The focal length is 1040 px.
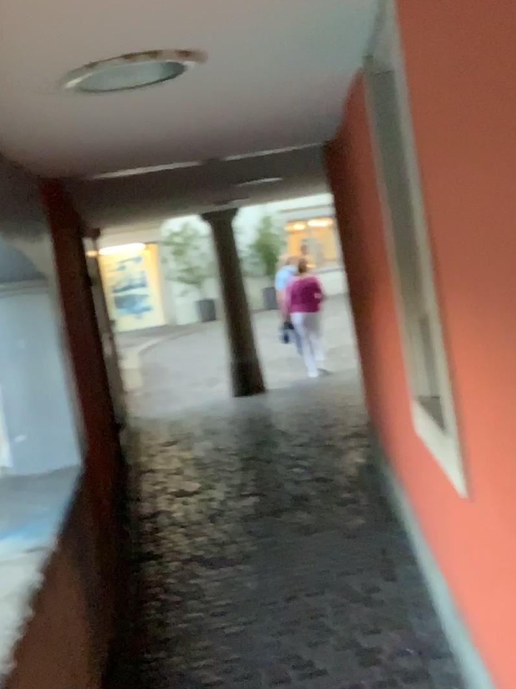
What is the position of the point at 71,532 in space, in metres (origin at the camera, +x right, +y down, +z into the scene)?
(-0.69, 0.70, 3.88)

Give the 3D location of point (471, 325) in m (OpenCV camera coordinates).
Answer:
(0.40, -0.04, 1.95)

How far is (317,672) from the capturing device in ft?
11.3

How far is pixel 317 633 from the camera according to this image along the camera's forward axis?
3.81 metres

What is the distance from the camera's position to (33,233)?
440 cm

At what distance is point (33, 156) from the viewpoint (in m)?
4.10

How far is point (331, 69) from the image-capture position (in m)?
3.35

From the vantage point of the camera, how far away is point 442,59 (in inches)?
67.3

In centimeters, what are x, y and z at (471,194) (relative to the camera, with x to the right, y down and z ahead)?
(36, -25, 175)

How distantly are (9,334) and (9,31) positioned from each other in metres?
2.59

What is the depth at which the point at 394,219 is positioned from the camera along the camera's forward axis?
10.0 ft

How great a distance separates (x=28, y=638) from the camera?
2.61 m

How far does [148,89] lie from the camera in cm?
312
